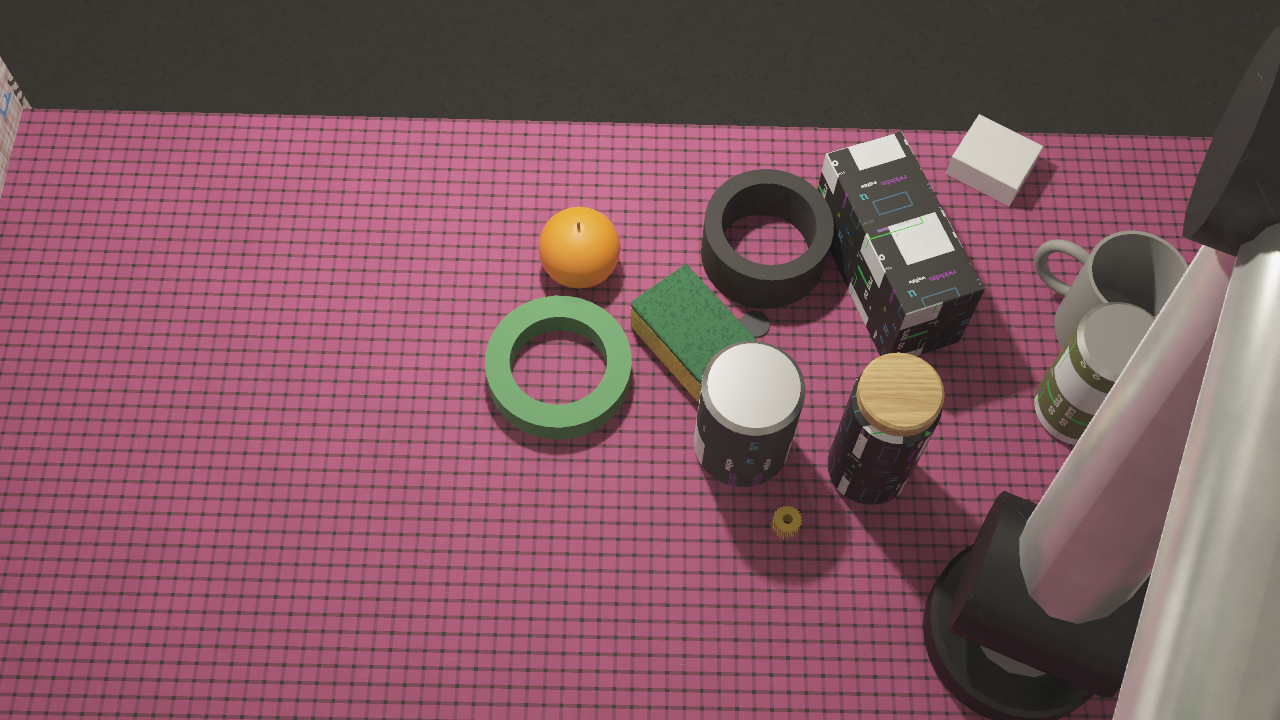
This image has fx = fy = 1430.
Hey, how wide's the can seen at (748, 413)?
The can seen at (748, 413): about 7.1 centimeters.
Judging by the image, how wide do you think the roll of tape seen at (775, 202) is?
Close to 10.0 centimeters.
How far is the coin from me, looking through this camera?
Its depth is about 115.3 centimeters.
what is distance of the jar to the camera
Roughly 96.4 centimeters from the viewpoint.
I'd like to know the width of the jar.
That'd be about 6.0 centimeters.
